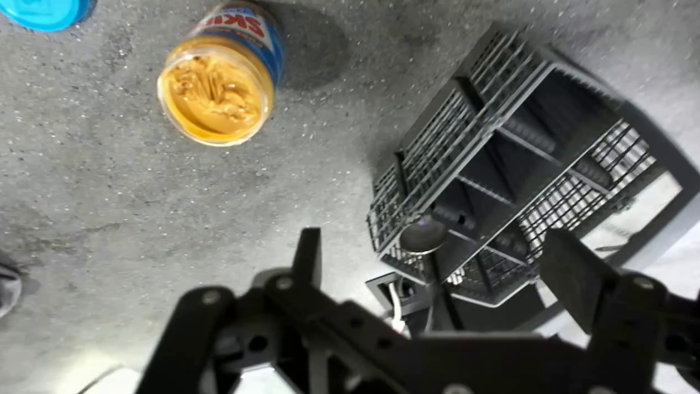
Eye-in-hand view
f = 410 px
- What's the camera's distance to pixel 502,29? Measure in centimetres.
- 36.0 cm
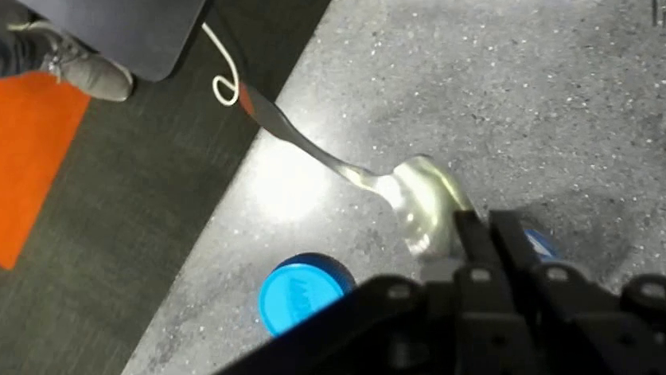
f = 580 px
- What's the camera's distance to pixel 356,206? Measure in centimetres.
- 45.9 cm
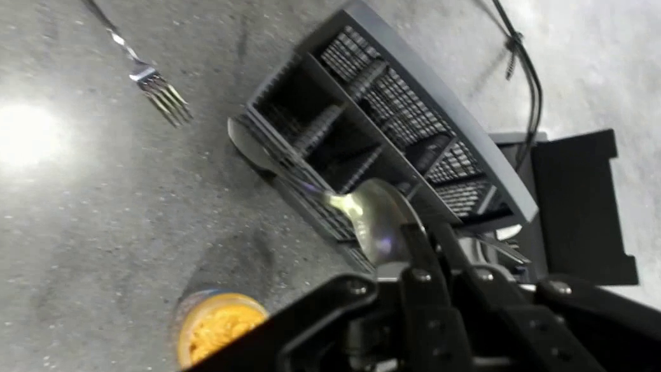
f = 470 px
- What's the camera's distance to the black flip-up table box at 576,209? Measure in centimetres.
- 63.4 cm
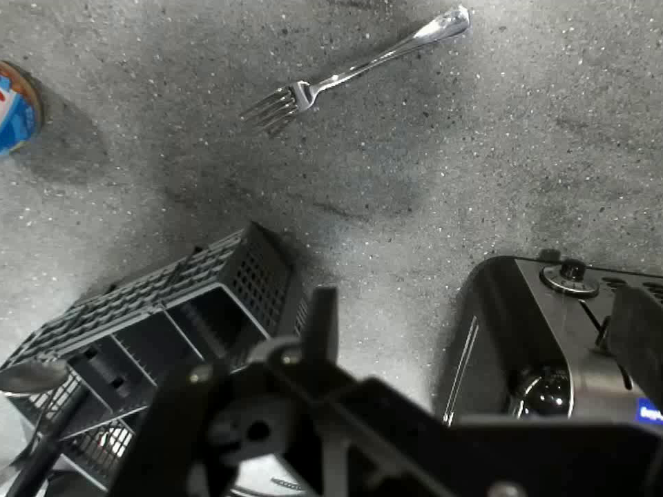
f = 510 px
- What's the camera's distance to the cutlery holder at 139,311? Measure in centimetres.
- 39.4 cm
